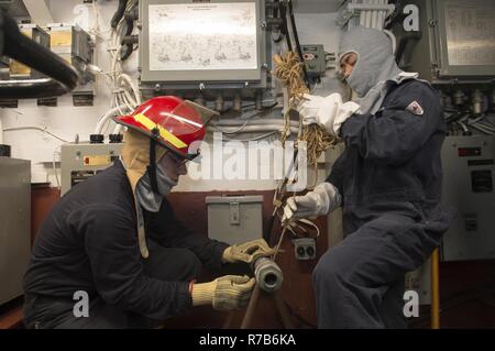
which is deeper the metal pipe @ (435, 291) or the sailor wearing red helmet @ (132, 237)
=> The metal pipe.
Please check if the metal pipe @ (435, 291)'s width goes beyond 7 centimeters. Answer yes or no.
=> No.
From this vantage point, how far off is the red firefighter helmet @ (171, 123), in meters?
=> 1.53 meters.
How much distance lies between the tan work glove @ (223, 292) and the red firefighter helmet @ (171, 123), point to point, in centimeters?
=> 62 centimeters.
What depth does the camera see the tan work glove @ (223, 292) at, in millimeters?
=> 1527 millimeters.
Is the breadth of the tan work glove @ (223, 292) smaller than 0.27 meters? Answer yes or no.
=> Yes.
